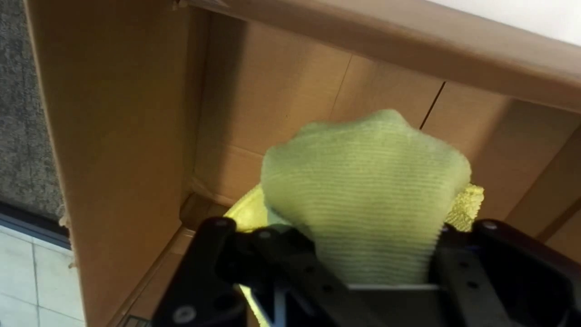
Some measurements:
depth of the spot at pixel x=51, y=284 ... 1653 millimetres
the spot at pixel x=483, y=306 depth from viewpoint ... 80 millimetres
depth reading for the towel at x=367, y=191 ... 129 millimetres
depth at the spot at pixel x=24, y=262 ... 1602 millimetres
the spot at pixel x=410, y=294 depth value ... 91 millimetres
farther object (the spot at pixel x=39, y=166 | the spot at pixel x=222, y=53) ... The spot at pixel x=39, y=166
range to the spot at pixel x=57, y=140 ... 181 millimetres
